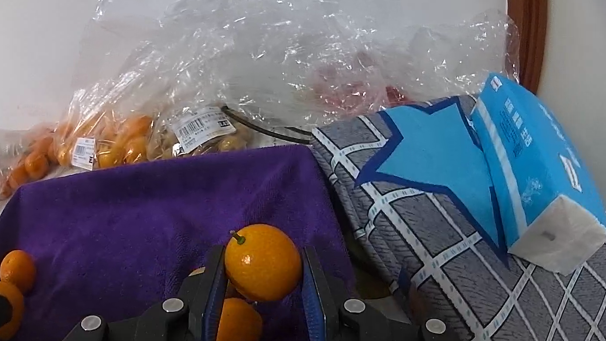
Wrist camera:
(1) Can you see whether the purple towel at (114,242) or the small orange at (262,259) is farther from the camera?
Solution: The purple towel
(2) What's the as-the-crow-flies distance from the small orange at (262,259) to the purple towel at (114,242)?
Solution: About 15.8 cm
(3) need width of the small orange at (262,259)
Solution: About 3.0 cm
